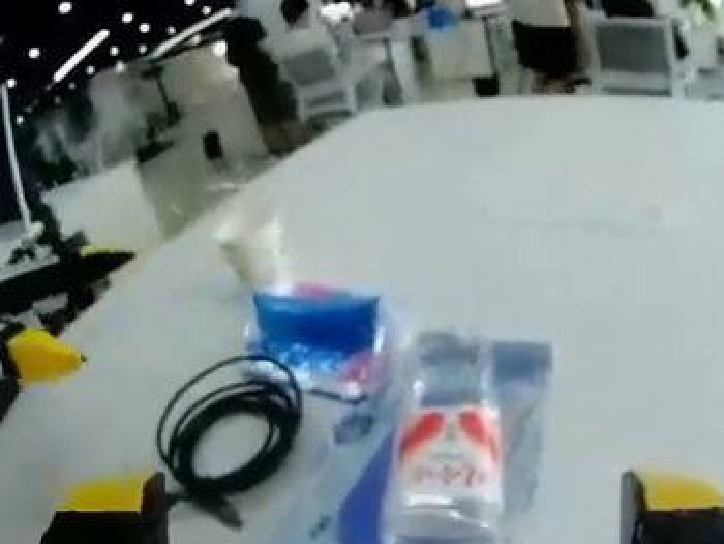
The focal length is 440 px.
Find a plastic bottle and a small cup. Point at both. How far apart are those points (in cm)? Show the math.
Plastic bottle: at (447, 487), depth ≈ 16.7 cm
Small cup: at (249, 238), depth ≈ 39.8 cm
Difference in the image plane ≈ 20.2 cm
Depth difference = 39.8 - 16.7 = 23.1 cm
Distance = sqrt(difference in the image plane^2 + depth difference^2) = sqrt(20.2^2 + 23.1^2) = 30.7 cm
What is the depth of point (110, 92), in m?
4.151
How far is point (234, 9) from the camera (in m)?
2.860
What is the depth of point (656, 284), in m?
0.318
